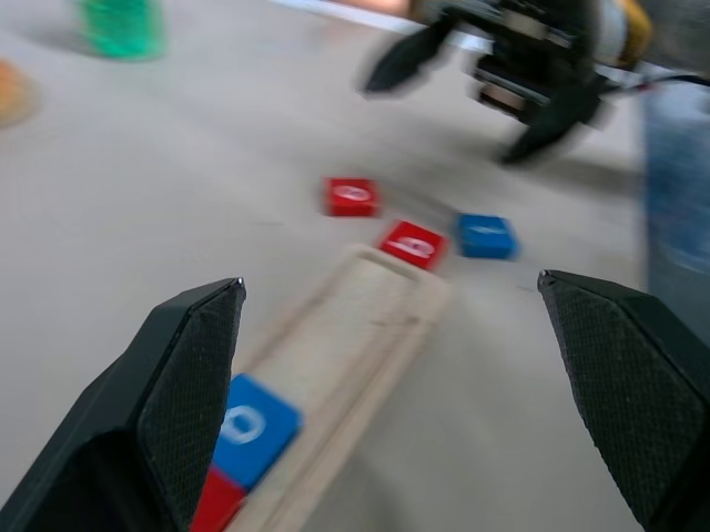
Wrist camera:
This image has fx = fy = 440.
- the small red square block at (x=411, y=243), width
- approximately 3.1 cm
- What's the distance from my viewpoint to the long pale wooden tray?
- approximately 18.3 cm
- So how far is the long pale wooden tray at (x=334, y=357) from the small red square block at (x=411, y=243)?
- approximately 8.6 cm
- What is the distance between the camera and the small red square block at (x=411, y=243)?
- approximately 24.1 cm
